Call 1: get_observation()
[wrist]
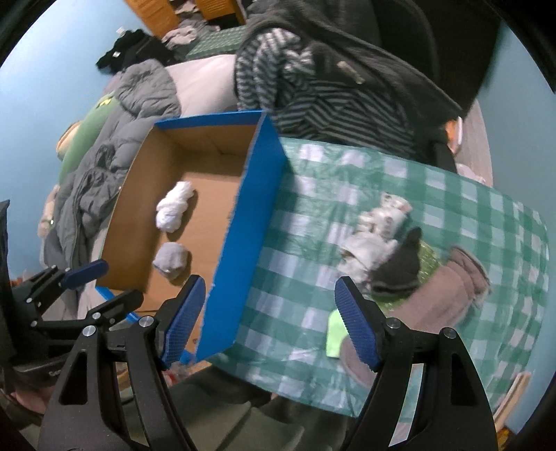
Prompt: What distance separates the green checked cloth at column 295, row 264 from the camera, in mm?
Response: 289 mm

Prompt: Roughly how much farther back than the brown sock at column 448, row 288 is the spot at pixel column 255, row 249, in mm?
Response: 123 mm

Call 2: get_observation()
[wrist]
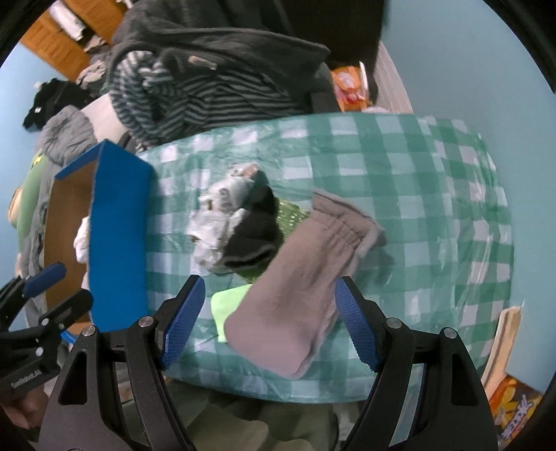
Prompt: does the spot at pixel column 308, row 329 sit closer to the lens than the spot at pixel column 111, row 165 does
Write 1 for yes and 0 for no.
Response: 1

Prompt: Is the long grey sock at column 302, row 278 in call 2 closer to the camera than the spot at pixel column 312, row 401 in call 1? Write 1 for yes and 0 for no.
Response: 1

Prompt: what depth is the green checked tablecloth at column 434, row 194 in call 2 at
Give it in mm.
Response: 217 mm

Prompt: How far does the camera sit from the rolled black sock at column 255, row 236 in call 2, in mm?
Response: 216 mm

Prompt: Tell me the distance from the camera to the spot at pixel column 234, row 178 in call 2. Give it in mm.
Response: 240 mm

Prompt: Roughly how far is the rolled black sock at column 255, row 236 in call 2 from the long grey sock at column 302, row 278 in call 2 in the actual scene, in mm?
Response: 62 mm

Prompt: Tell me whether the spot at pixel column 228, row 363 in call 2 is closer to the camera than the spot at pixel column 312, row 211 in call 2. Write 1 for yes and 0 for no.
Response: 0

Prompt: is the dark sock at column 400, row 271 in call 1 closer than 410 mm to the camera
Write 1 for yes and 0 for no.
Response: 1

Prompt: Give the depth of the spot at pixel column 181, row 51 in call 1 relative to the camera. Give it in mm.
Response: 1345 mm

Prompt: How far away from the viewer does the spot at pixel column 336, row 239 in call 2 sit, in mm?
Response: 185 mm

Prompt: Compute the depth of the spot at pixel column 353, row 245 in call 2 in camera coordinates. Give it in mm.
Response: 184 mm

